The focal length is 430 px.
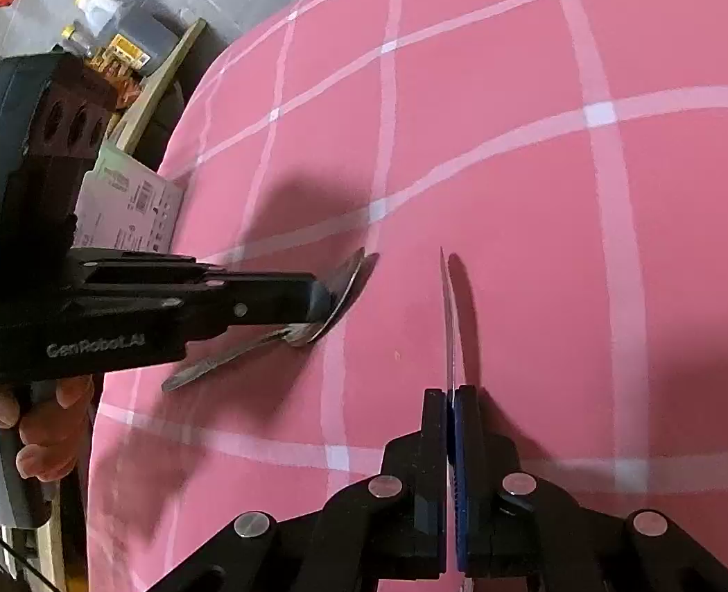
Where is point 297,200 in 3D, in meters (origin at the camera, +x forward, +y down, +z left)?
(0.224, -0.050, 0.036)

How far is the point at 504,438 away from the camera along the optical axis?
0.095 m

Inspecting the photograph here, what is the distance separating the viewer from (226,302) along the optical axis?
149mm

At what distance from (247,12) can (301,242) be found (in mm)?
708

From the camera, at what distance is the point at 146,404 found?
0.253 meters

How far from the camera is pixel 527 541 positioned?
0.064m

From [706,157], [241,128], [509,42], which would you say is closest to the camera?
[706,157]

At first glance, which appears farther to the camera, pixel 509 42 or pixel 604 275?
pixel 509 42

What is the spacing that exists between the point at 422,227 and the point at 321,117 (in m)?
0.123

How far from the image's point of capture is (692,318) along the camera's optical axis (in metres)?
0.086

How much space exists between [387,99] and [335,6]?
0.135 meters

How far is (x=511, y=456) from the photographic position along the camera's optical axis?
0.292 feet

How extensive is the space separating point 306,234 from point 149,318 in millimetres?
103

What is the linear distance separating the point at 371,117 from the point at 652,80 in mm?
137

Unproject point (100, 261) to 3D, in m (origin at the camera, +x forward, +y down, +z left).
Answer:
(0.165, -0.015, 0.120)

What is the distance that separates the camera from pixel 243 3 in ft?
2.102

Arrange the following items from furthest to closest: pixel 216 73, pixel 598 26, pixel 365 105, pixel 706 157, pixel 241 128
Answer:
pixel 216 73
pixel 241 128
pixel 365 105
pixel 598 26
pixel 706 157

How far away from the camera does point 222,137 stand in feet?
1.052

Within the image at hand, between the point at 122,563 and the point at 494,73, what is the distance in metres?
0.364

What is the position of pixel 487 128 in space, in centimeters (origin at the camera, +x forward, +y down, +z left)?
(15.1, -6.5, -4.6)

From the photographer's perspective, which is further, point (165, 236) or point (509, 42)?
point (165, 236)

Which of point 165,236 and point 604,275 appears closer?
point 604,275

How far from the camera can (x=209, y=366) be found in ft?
0.698
